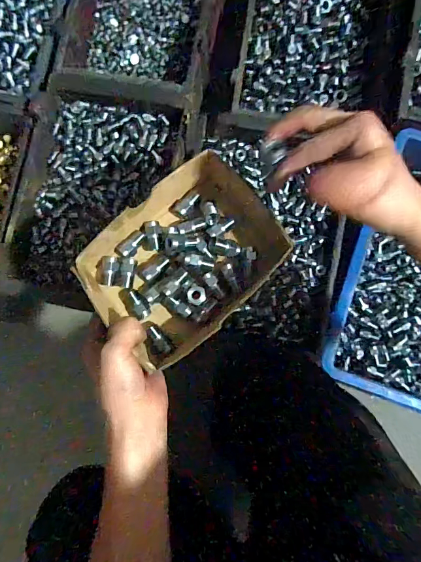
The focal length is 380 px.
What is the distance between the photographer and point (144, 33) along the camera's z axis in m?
0.662

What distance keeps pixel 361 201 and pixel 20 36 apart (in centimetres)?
66.9

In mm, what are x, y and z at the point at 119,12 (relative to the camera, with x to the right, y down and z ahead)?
(-166, -494, 668)

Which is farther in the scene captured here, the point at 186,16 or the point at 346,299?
the point at 186,16

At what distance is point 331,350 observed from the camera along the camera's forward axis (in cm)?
57.5

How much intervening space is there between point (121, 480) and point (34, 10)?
73.7 centimetres

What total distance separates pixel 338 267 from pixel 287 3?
504 mm

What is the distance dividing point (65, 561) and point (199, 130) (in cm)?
58.0

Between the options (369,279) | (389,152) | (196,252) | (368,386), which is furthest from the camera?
(369,279)

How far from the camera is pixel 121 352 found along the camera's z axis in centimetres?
30.8

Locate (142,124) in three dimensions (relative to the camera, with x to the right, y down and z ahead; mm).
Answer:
(-109, -252, 598)

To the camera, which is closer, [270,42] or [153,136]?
[153,136]

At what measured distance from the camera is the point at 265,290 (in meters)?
0.584

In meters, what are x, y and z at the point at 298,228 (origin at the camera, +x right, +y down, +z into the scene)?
(0.137, -0.084, 0.609)

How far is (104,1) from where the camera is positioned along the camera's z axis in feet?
2.211

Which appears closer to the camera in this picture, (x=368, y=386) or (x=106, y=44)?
(x=368, y=386)

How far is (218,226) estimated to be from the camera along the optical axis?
37.3cm

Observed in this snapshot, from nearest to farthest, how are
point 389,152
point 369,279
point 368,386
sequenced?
1. point 389,152
2. point 368,386
3. point 369,279

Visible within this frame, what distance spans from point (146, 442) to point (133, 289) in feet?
0.445

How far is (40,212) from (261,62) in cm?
46.8

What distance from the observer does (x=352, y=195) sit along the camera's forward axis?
0.265 meters

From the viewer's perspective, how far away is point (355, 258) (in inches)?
23.47

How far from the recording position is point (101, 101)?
0.599 m
